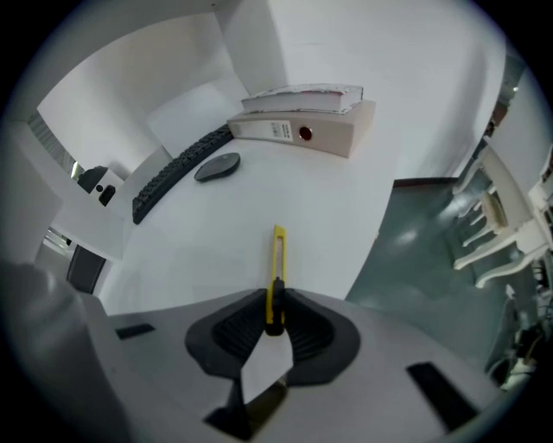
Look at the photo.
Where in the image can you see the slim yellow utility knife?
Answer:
(276, 263)
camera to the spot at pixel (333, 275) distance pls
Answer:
That's 0.108 meters.
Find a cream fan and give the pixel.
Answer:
This image doesn't seem to have a cream fan in it.
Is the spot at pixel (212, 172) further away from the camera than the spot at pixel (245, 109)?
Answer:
no
